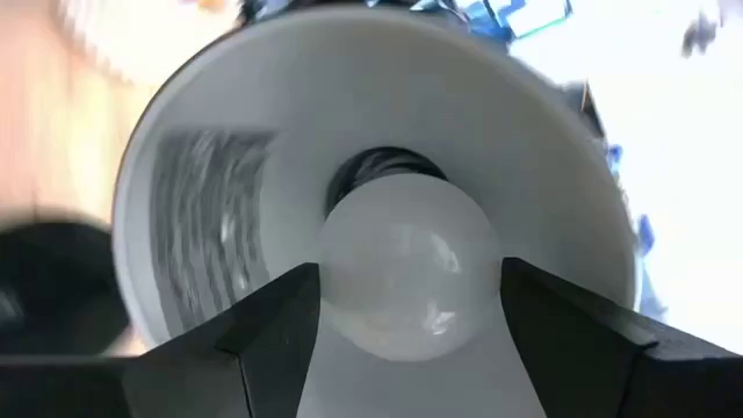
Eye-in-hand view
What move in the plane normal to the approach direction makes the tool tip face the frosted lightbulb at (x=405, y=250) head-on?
Left 0.1 inches / up 0.4 inches
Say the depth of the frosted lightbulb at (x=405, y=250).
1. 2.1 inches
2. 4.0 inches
2
